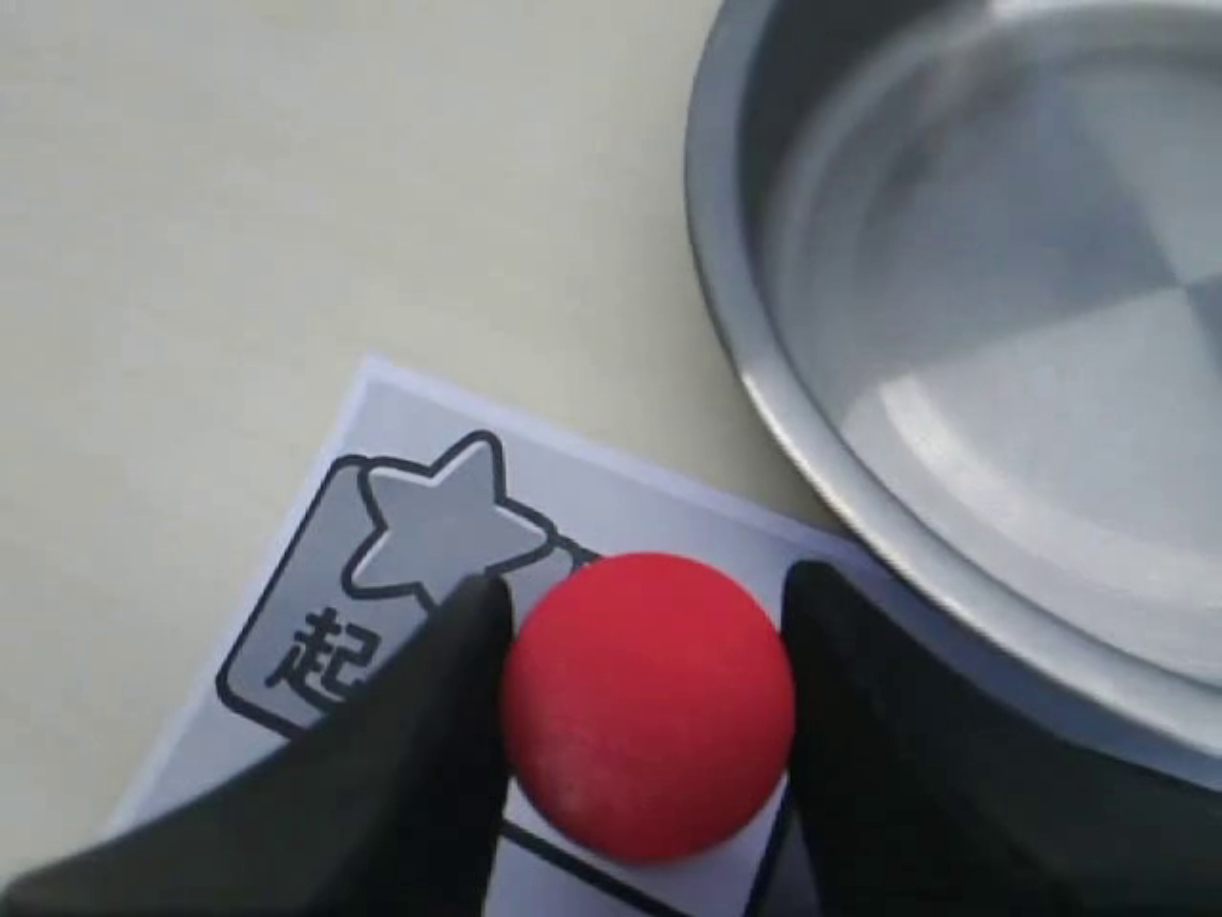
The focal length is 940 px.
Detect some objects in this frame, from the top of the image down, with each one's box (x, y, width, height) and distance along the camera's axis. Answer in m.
1. metal bowl: [685, 0, 537, 755]; 0.184 m
2. white card: [111, 359, 779, 558]; 0.179 m

